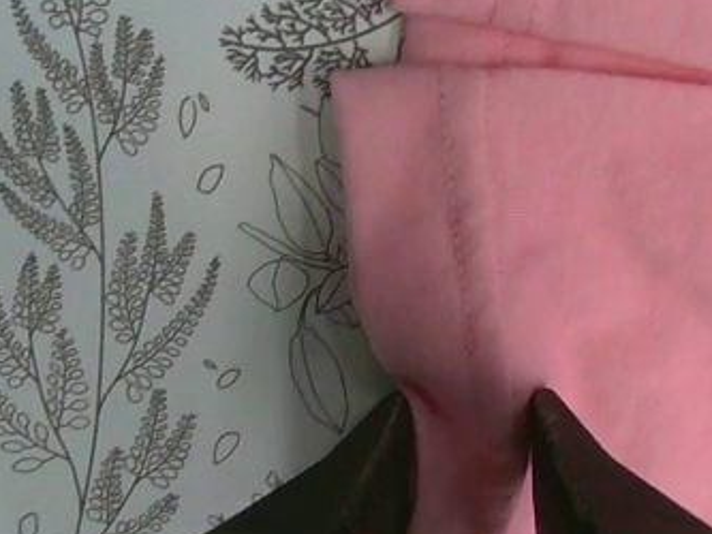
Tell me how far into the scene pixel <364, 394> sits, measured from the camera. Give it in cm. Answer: 15.2 cm
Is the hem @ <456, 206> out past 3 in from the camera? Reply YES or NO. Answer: YES
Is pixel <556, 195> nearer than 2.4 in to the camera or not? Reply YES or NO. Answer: NO
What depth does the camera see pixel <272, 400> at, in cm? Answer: 15.1 cm
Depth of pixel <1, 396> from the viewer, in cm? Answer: 14.8 cm
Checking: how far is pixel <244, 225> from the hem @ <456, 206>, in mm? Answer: 35 mm
